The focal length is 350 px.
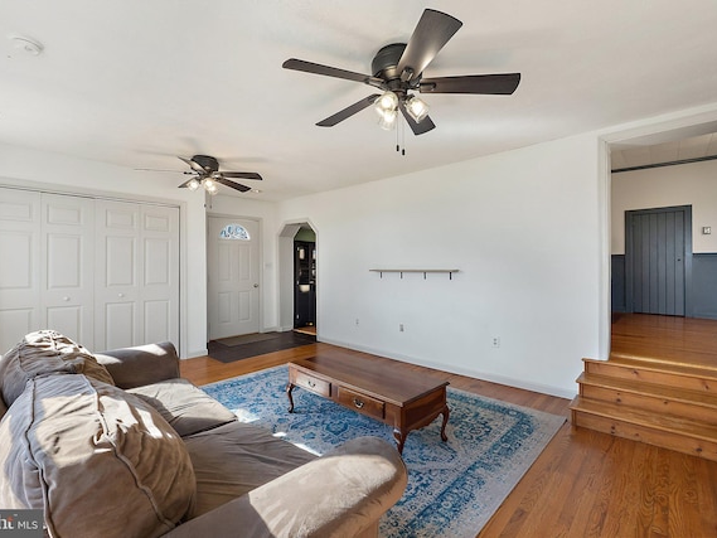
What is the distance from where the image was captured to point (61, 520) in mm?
769

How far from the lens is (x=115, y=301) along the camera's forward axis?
447 cm

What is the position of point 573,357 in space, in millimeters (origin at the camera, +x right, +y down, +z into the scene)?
(2158, 885, 3452)

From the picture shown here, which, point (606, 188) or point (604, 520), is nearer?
point (604, 520)

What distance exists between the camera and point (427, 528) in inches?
70.2

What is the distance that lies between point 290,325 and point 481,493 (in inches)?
221

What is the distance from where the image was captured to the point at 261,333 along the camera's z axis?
6.81 metres

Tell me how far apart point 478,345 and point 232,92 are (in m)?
3.63

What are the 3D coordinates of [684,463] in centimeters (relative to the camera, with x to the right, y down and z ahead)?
(225, 134, 238)

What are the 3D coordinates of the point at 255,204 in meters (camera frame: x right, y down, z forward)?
(-1.99, -1.23, 6.65)

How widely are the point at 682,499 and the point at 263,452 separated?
2409 millimetres

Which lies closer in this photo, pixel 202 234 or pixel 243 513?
pixel 243 513

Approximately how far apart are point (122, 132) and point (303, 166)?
6.44 ft

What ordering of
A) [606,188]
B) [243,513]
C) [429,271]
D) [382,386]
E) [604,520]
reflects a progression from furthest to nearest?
[429,271] > [606,188] > [382,386] > [604,520] > [243,513]

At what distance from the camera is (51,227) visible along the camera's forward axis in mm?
4015

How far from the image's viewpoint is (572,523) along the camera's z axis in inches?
72.0

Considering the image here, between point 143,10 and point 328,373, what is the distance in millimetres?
2602

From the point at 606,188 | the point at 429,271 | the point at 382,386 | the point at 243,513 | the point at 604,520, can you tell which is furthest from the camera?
the point at 429,271

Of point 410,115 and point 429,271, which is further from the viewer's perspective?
point 429,271

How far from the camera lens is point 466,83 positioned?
191 centimetres

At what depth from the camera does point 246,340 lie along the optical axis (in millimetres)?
6125

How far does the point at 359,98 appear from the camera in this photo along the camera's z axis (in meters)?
2.68

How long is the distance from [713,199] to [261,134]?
621 centimetres
